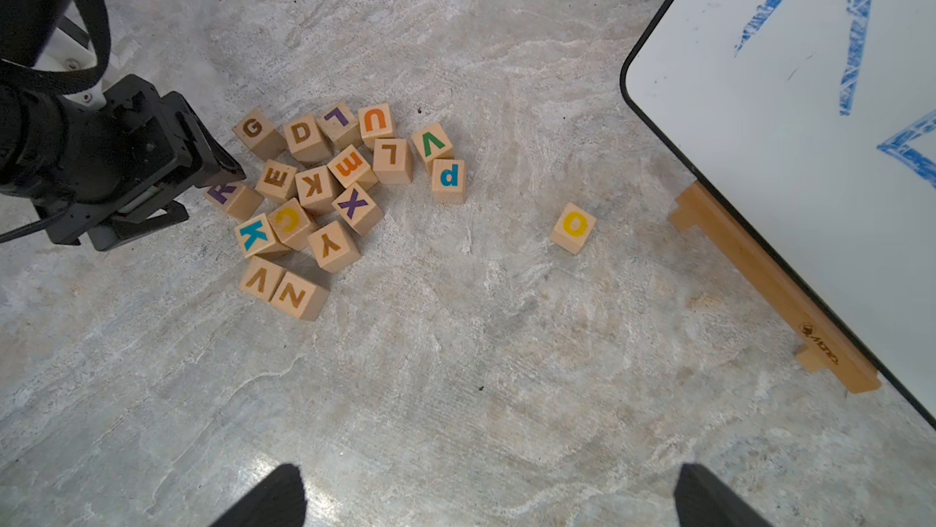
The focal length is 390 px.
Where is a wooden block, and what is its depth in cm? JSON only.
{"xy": [573, 228], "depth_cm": 34.6}
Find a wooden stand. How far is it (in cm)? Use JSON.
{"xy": [829, 352], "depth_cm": 29.8}
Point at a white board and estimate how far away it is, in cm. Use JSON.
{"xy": [903, 182], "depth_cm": 24.4}
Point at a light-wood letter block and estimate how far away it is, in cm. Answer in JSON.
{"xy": [298, 296], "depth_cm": 33.4}
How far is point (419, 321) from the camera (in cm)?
35.9
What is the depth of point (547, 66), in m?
0.41
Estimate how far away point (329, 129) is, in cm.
36.5
